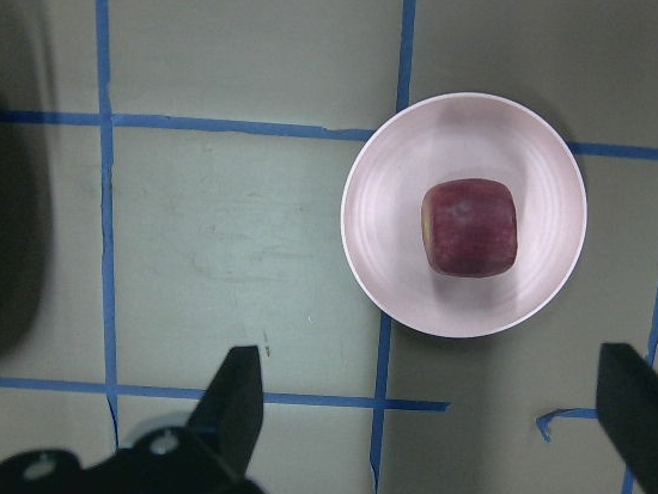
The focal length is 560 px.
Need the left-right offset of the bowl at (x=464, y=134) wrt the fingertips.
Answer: Right: 43 millimetres
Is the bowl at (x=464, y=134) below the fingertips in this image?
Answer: No
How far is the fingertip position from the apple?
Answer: 240 millimetres
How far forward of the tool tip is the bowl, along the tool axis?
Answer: 309 millimetres
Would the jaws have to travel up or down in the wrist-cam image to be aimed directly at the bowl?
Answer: Up
